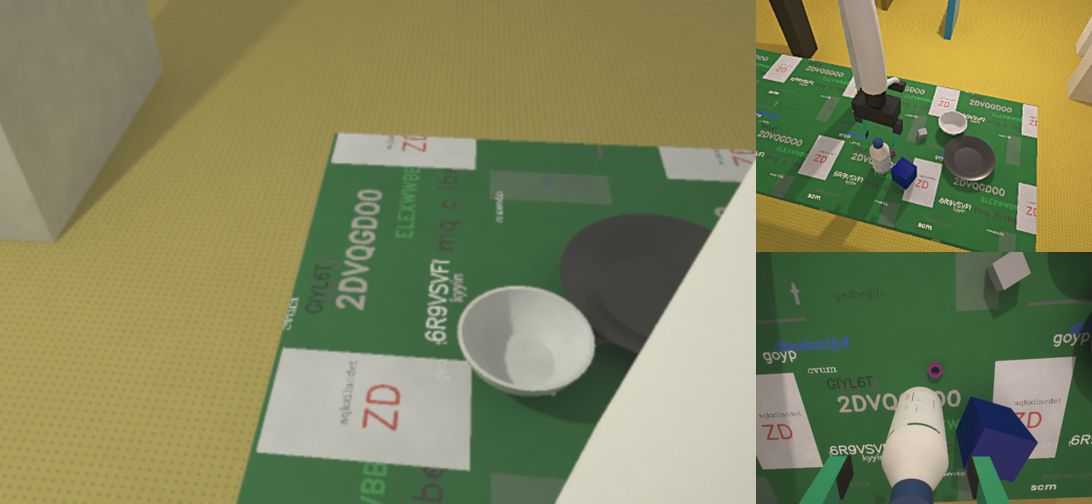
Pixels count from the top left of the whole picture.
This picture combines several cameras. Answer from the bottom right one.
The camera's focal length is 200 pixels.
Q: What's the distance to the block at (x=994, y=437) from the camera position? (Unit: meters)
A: 0.191 meters
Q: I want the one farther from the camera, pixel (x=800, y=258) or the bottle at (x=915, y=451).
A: pixel (x=800, y=258)
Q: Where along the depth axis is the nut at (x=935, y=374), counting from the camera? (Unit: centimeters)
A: 23.7 centimeters
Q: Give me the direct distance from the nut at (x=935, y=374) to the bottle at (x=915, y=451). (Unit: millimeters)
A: 108 millimeters
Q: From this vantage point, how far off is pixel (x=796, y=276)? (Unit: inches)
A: 8.2 inches
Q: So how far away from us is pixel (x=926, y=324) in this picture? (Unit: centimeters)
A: 22.2 centimeters
